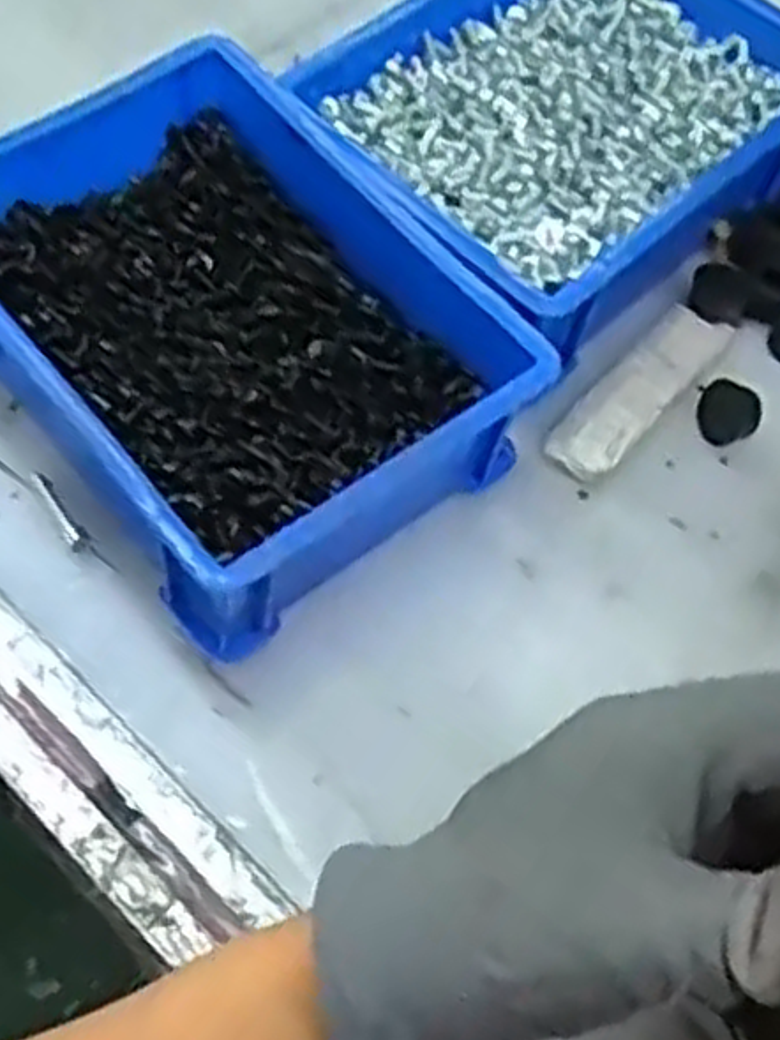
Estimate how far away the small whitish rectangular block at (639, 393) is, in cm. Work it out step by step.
Opposite edges: (703, 319), (562, 469)
True size ≈ 8.0 cm
Apparent size = √((703 - 562)² + (469 - 319)²) = 206 px
Focal length ≈ 1250 px
Depth = focal length × true size / apparent size = 1250 × 8.0 / 206 = 48.5 cm
